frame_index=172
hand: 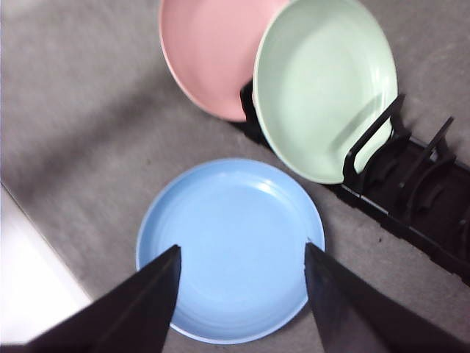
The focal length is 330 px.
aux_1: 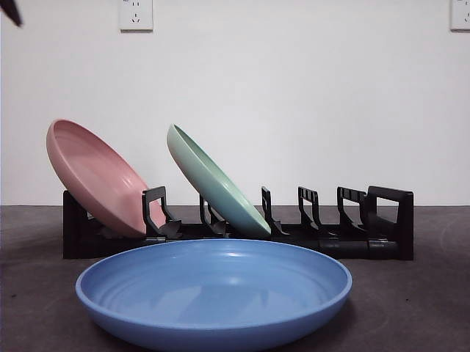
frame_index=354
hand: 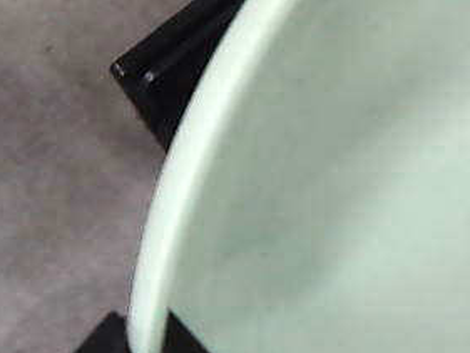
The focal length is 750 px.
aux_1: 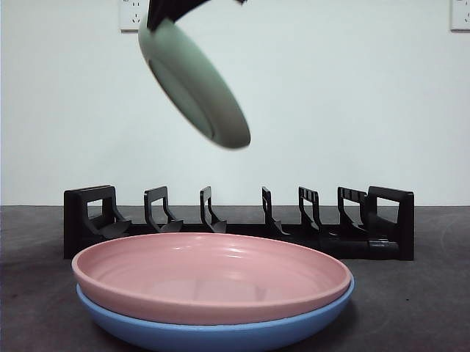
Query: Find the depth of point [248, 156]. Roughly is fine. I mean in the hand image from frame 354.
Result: about 13 centimeters
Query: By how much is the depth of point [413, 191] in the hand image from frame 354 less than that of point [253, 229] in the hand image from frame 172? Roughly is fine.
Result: 22 centimeters
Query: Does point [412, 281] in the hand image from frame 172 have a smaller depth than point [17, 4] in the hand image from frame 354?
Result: yes
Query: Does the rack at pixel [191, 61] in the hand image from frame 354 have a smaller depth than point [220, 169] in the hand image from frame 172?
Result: yes
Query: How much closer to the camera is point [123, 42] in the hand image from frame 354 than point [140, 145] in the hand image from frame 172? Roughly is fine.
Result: 7 centimeters
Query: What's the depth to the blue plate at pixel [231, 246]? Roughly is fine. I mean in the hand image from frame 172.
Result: about 37 centimeters
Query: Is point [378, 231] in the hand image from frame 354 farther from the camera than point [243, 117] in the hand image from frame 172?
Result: no
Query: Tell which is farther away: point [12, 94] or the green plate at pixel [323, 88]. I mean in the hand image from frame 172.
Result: point [12, 94]
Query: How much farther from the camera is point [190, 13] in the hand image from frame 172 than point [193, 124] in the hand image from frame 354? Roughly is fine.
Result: 30 centimeters
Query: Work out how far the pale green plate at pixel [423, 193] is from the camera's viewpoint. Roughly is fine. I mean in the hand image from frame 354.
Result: about 16 centimeters
